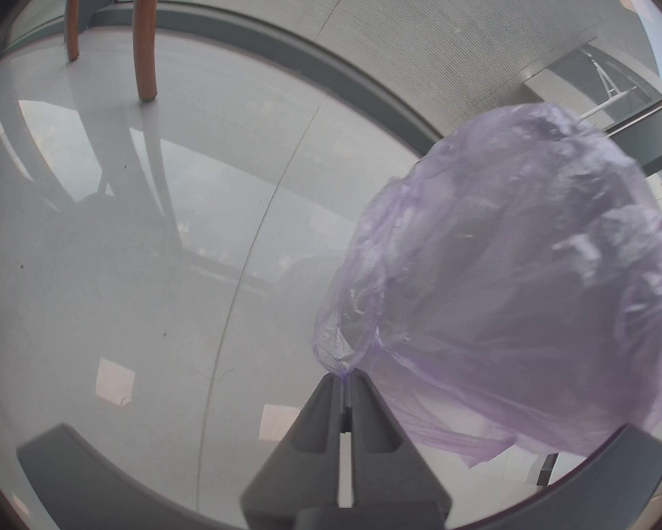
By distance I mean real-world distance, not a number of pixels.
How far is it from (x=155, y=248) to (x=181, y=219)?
37 mm

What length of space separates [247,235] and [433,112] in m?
0.55

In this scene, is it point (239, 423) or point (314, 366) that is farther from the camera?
point (314, 366)

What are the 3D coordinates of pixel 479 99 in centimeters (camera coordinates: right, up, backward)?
(36.3, 41.6, -34.5)

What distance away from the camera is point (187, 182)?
0.18 m

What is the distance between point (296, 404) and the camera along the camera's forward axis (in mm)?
179

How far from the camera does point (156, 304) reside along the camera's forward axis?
0.14 m

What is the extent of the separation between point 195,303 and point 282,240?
110 mm

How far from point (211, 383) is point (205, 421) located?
0.119 feet

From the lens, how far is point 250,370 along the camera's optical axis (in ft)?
0.55

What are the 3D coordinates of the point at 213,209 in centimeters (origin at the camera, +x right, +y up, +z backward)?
(-12.2, 5.8, -19.3)

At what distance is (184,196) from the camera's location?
18.0 cm

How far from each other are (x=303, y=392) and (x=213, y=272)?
14.6cm

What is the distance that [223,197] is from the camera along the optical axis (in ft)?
0.66

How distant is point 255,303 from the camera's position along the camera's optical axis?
19.1 cm

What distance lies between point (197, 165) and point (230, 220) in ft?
0.27

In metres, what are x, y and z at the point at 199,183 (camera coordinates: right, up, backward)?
(-0.142, 0.087, -0.191)

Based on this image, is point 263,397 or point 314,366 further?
point 314,366

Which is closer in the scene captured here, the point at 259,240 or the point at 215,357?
the point at 215,357

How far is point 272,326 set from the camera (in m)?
0.19

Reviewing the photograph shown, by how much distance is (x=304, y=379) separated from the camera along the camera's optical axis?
19.1cm
